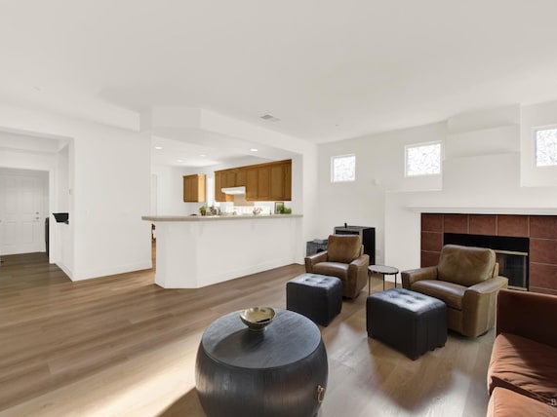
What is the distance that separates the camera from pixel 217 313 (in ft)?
10.9

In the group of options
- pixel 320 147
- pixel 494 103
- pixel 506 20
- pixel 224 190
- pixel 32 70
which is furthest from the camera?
pixel 224 190

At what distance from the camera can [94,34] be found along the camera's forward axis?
2283 millimetres

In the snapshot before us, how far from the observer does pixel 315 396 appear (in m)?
1.59

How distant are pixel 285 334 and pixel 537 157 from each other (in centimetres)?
459

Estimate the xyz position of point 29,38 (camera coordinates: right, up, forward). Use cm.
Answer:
(-217, 148, 233)

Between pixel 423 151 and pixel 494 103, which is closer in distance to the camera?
pixel 494 103

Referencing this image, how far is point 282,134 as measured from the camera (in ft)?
17.9

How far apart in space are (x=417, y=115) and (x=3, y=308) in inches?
250

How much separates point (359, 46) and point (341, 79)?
0.66 m

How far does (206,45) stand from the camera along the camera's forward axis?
247 cm

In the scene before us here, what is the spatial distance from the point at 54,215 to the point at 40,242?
2673 mm

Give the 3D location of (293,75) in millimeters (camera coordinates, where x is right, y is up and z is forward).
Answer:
(162, 1490, 3057)

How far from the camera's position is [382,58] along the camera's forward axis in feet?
8.95

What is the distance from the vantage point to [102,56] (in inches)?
104

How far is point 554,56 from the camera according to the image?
8.83 ft

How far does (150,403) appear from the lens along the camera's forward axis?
179cm

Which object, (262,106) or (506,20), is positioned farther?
(262,106)

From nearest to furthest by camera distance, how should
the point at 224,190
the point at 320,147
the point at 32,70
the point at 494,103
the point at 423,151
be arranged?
1. the point at 32,70
2. the point at 494,103
3. the point at 423,151
4. the point at 320,147
5. the point at 224,190

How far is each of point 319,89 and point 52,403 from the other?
3813 millimetres

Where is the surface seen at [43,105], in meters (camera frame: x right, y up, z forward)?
(-3.40, 1.49, 3.87)

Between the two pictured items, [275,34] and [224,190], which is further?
[224,190]

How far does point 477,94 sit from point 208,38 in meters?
3.39
